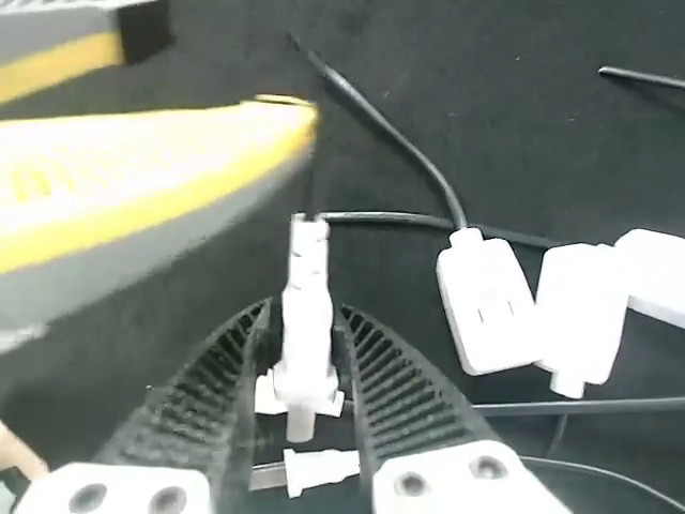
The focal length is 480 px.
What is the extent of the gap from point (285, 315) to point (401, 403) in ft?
0.131

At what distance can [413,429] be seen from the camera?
0.088 m

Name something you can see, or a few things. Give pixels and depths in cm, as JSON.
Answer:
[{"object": "white two-prong plug", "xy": [302, 354], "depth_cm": 12.0}, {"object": "slotted outlet socket", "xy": [487, 305], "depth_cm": 18.3}]

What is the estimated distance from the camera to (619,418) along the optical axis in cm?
19.2

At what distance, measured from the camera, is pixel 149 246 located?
0.242 feet

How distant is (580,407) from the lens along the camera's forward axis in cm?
19.3

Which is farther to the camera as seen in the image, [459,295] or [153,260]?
[459,295]

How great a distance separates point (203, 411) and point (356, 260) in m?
0.129

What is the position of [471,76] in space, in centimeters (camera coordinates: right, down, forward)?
(6.5, -8.2, 23.3)

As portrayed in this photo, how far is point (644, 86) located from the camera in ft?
0.746

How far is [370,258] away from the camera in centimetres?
21.3

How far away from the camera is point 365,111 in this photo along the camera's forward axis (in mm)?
231

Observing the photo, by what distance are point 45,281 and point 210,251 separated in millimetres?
151

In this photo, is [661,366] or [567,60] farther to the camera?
[567,60]

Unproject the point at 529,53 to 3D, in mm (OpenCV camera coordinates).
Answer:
(93, -94, 235)

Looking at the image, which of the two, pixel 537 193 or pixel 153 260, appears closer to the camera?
pixel 153 260

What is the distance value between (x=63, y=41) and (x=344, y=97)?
0.471 feet

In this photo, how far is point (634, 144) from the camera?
0.221m
